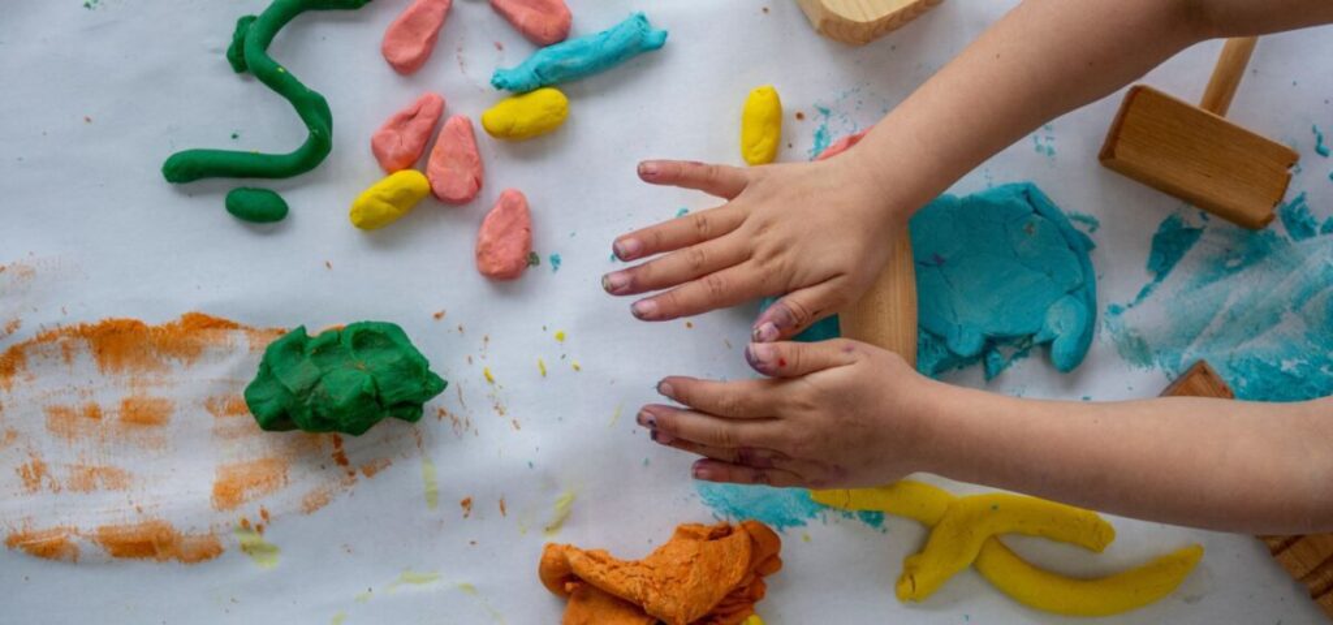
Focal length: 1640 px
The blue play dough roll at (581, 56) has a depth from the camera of 72 centimeters.
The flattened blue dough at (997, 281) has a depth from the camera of 71 centimeters.
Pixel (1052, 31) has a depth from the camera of 67 centimeters.
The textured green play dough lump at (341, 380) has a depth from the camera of 68 centimeters.
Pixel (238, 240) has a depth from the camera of 71 centimeters.
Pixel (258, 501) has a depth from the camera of 71 centimeters.
